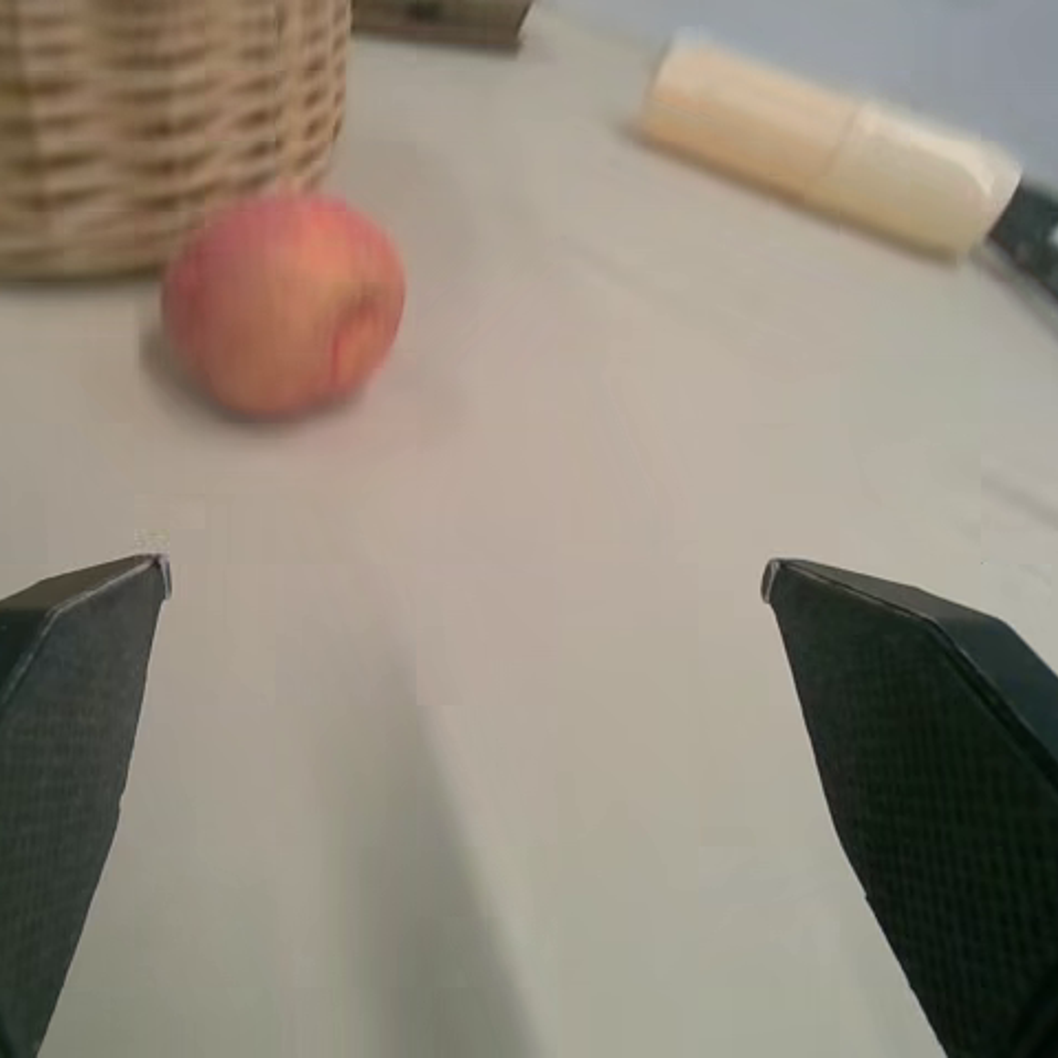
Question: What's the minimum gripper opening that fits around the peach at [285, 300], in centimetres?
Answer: 5.6cm.

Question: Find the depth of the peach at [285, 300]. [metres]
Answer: 0.210m.

